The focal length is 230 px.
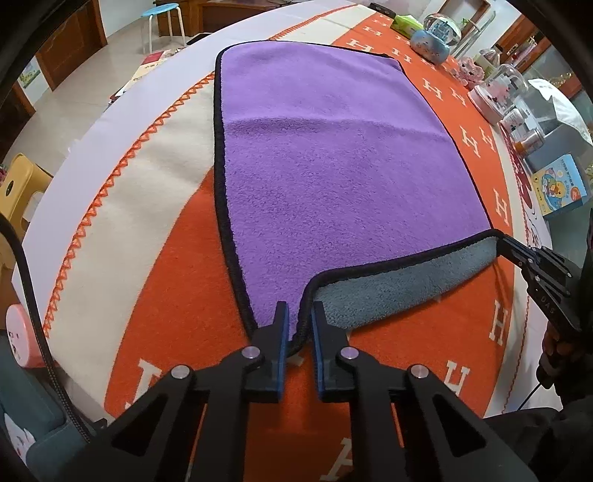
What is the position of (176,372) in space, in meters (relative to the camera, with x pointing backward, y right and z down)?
(-0.062, -0.040, 0.042)

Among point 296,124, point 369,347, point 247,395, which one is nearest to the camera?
point 247,395

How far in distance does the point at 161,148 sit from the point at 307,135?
4.74 inches

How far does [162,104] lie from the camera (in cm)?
15.7

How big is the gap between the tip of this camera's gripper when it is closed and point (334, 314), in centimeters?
2.6

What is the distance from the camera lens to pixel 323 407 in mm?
126

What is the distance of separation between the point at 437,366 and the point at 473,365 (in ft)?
0.211

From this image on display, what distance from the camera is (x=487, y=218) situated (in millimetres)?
205

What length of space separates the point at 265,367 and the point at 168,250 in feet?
0.331

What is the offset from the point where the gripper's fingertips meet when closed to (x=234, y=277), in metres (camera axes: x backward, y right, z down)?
(-0.001, -0.035, -0.019)

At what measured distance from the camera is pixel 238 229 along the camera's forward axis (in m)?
0.139

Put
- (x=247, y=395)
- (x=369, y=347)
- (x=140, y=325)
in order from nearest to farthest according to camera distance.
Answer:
(x=247, y=395)
(x=140, y=325)
(x=369, y=347)

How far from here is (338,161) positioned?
169 millimetres

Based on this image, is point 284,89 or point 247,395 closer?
point 247,395

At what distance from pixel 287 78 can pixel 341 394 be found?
0.258 m

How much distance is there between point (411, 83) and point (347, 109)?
0.620 ft

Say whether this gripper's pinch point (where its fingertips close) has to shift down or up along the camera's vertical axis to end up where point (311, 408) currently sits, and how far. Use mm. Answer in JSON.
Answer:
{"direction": "down", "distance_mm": 69}

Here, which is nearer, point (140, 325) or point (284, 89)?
point (140, 325)

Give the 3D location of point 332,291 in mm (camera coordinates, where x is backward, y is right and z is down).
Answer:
(-140, 23, 25)

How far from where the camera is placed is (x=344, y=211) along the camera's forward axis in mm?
159

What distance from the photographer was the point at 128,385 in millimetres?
101

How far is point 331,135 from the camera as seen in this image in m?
0.175

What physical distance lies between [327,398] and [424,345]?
13.1cm

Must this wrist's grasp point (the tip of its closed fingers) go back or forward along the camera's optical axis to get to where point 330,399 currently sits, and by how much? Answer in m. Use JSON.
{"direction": "back", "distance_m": 0.066}

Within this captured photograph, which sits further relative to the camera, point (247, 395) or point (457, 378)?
point (457, 378)

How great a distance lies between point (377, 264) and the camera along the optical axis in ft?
0.490

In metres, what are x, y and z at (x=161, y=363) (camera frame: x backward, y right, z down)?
(-0.112, -0.084, 0.071)
